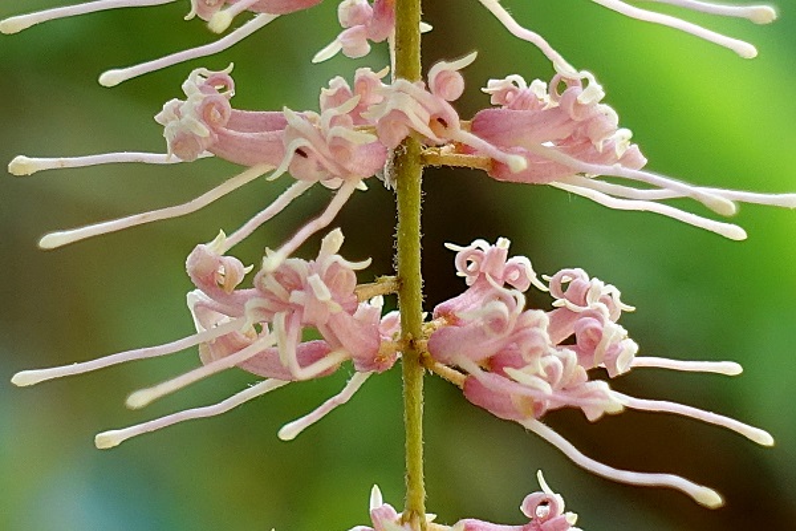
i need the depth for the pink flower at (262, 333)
Depth: 3.1 inches.
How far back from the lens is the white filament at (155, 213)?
Approximately 3.0 inches.
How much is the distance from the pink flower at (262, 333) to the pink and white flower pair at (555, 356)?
About 0.5 inches.
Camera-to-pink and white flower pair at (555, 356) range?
About 3.0 inches.
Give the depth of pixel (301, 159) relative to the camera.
3.0 inches from the camera.
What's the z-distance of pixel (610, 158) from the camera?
Close to 3.1 inches.
